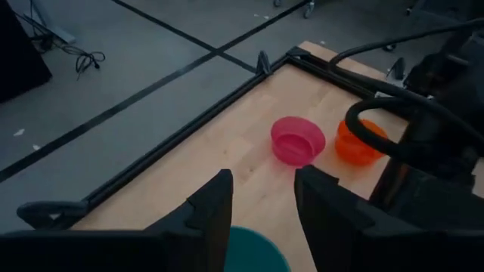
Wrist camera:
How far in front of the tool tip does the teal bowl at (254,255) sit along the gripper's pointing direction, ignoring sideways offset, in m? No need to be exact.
0.14
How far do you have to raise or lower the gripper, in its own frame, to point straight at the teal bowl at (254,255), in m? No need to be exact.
down by 0.19
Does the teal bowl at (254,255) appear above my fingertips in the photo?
no
